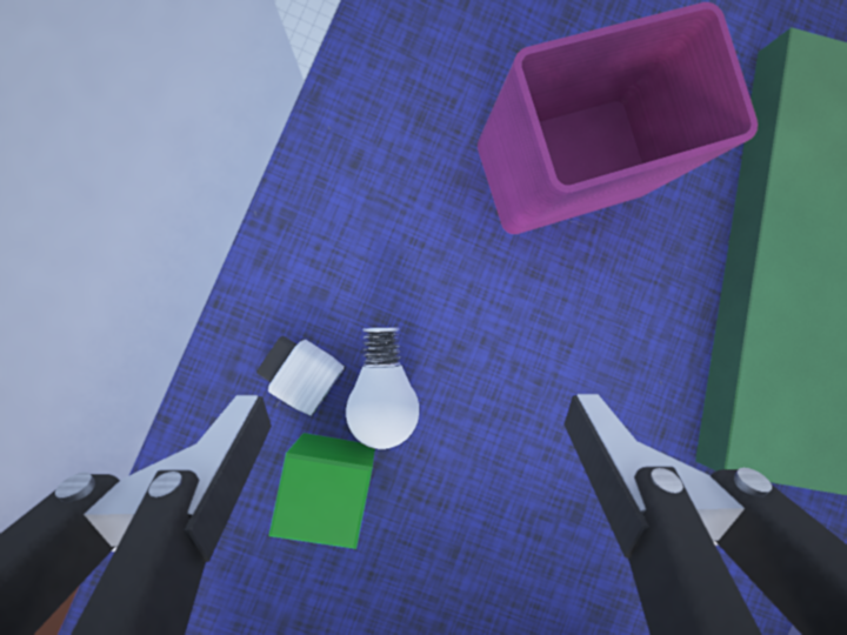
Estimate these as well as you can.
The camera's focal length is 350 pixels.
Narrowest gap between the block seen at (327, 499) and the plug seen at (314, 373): 1 cm
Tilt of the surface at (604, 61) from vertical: 0°
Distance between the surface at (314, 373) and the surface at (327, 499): 4 cm
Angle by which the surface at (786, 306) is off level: 0°
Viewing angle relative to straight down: 5°
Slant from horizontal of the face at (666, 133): 90°
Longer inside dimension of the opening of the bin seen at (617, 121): 6 cm
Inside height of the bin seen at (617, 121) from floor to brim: 4 cm
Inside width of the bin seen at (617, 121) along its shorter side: 4 cm
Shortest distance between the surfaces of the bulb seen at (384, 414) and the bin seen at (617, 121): 6 cm
